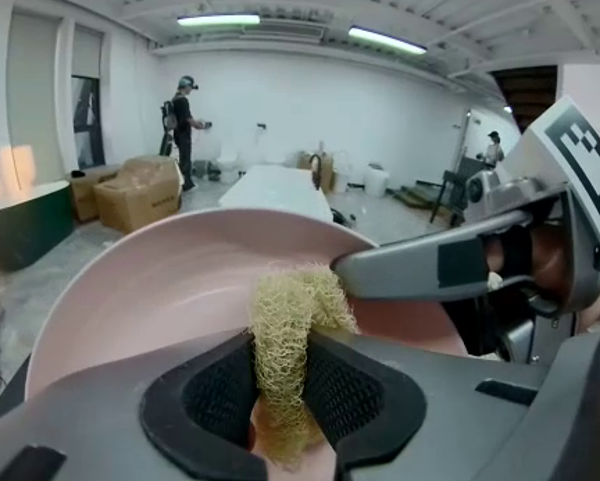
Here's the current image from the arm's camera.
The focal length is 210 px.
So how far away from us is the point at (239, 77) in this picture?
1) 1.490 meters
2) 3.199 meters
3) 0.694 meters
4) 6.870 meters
2)
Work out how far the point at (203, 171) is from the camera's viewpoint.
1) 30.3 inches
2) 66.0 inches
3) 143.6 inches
3)
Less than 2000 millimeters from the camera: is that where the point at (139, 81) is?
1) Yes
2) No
2)
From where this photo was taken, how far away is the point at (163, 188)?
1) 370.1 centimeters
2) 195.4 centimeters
2)
